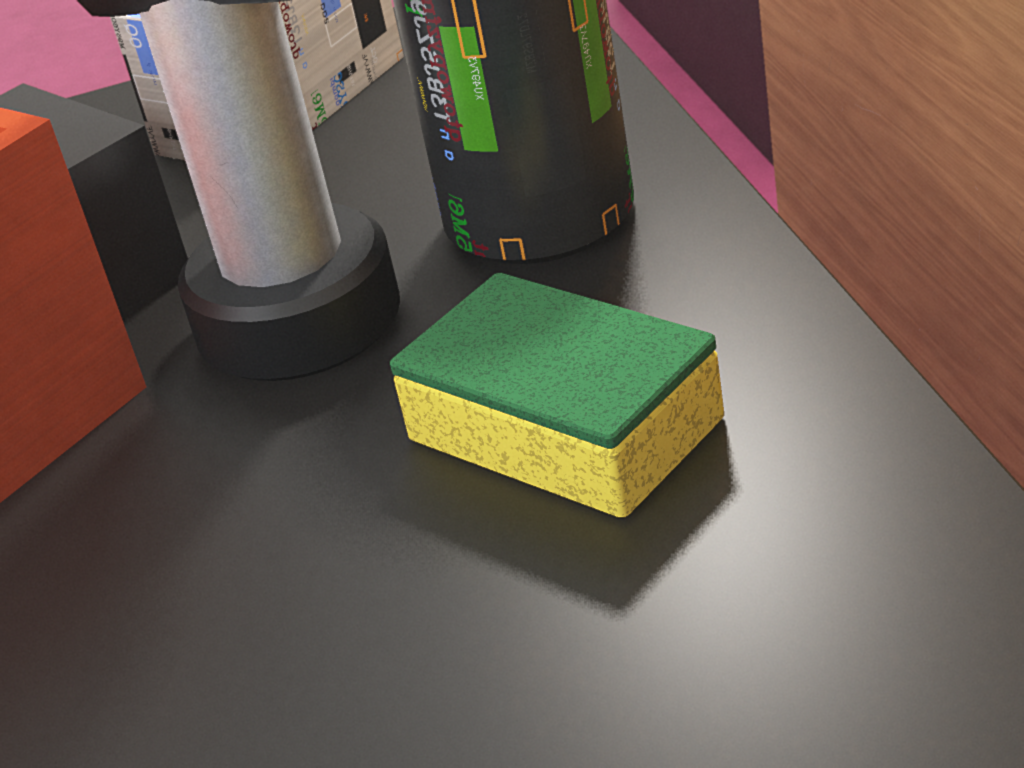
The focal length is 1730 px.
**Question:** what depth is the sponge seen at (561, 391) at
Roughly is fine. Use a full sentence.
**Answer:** The range from the camera to the sponge seen at (561, 391) is 58 cm.

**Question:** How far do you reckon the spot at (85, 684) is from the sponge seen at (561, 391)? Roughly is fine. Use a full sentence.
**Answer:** The vector from the spot at (85, 684) to the sponge seen at (561, 391) has a length of 18 cm.

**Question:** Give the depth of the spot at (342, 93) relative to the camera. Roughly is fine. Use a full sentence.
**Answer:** The camera sees the spot at (342, 93) at a depth of 86 cm.

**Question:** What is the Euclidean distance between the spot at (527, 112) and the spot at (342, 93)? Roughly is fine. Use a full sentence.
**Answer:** The distance separating the spot at (527, 112) and the spot at (342, 93) is roughly 22 cm.

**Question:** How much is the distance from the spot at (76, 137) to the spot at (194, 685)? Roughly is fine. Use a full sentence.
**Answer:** The actual distance between the spot at (76, 137) and the spot at (194, 685) is close to 27 cm.

